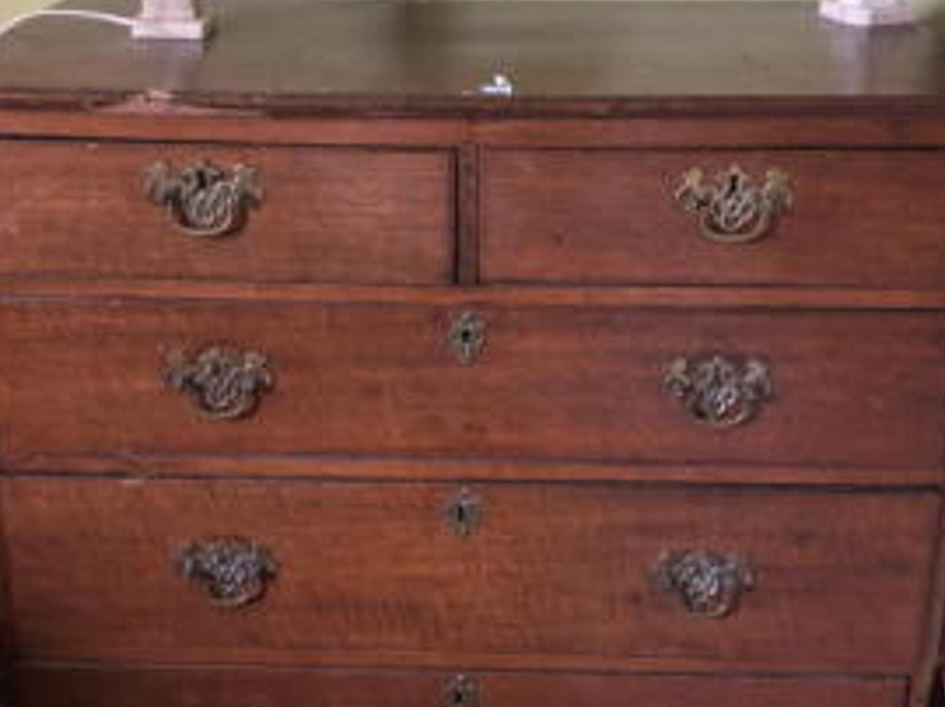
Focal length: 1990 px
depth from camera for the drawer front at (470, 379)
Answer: 1.85 m
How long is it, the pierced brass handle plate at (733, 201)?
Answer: 0.11 m
